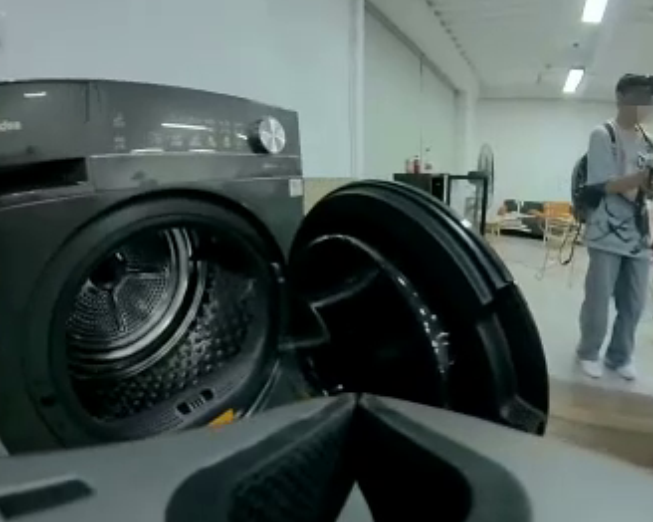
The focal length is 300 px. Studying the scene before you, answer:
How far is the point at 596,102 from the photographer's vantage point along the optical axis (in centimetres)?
347.2

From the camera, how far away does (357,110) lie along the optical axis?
6.582 ft

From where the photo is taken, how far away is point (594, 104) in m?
3.490

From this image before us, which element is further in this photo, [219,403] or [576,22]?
[576,22]

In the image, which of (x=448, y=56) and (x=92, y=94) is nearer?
(x=92, y=94)

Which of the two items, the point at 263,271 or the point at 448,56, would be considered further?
the point at 448,56

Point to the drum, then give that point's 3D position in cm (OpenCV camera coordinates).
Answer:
[128,301], at (-57.9, 12.2, 80.6)

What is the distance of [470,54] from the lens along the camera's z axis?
12.130 ft

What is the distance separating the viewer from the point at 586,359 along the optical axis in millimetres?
1338

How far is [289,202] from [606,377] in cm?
182.8

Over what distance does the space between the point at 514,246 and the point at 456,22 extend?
11.266 feet

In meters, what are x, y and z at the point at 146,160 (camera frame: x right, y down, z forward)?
(-0.237, -0.128, 0.354)

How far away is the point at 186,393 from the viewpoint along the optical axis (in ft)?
1.751

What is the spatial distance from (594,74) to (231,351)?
573.6 cm

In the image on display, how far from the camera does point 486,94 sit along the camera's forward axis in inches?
177.02

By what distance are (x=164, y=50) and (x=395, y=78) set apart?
100.15 inches

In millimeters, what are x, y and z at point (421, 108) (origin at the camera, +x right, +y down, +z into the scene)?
(1185, -1952, 3449)

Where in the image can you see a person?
(622, 230)

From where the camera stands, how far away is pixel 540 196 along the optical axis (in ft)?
14.018

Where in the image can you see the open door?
[419,305]
